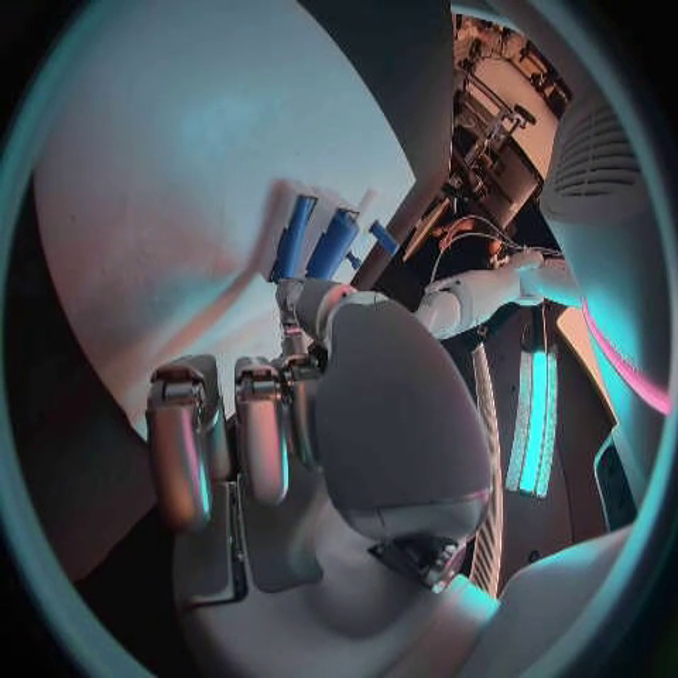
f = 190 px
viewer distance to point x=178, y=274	73 mm
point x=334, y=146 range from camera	97 mm
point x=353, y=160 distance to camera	120 mm
